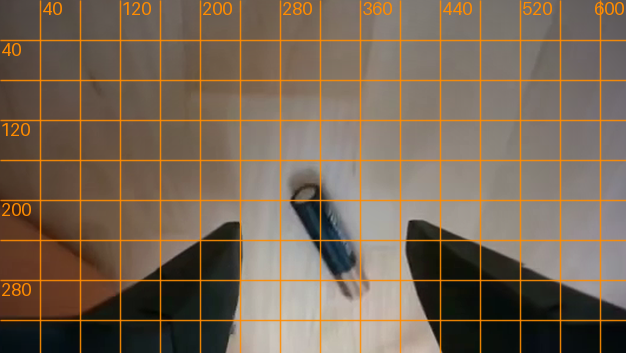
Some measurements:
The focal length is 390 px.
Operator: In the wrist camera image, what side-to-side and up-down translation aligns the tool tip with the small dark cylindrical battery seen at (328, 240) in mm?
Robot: 2 mm to the right, 3 mm down.
